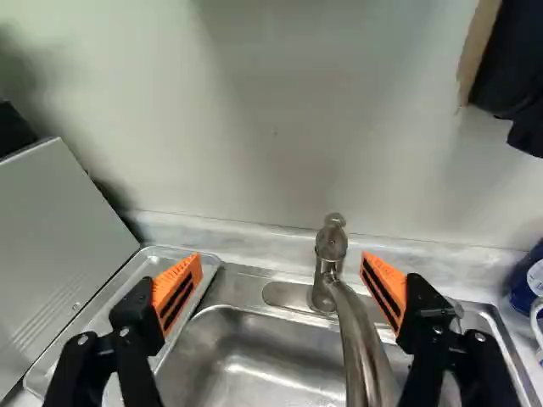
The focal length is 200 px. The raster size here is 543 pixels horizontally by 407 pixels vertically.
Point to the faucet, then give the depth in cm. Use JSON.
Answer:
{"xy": [331, 249], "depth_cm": 29.2}

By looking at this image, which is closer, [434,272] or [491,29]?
[491,29]

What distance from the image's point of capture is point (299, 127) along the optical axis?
31.0 cm

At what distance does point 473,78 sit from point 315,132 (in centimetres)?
19.3

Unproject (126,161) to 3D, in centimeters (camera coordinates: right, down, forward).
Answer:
(-33.1, -11.0, 43.8)

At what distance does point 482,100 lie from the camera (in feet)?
0.733

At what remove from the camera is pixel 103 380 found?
105 mm

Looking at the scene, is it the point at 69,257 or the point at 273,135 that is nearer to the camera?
the point at 273,135

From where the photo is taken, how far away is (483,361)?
8.7 centimetres

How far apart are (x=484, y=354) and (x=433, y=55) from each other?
0.289m

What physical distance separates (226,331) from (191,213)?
0.944ft

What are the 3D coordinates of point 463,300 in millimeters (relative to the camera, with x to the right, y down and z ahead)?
(360, 172, 388)

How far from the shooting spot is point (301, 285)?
0.436 metres

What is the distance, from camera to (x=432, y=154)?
290 mm

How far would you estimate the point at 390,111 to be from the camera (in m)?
0.269

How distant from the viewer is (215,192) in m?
0.435

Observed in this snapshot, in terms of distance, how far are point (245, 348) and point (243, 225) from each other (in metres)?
0.297

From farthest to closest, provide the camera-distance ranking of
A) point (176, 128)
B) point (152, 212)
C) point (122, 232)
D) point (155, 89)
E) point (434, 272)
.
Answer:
point (152, 212) → point (122, 232) → point (434, 272) → point (176, 128) → point (155, 89)
